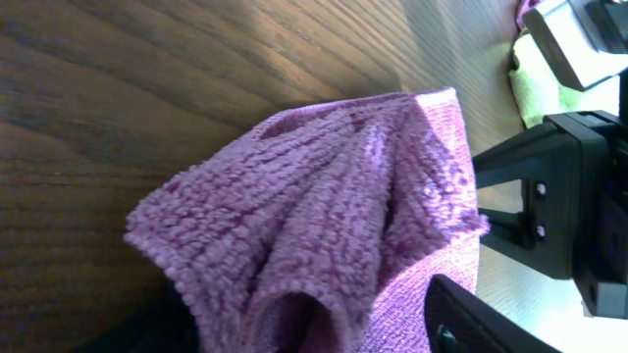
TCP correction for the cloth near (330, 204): right by 0.2 inches, then up by 1.2 inches
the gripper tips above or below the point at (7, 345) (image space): above
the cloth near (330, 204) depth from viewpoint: 3.1 inches
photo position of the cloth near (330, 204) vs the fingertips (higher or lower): higher
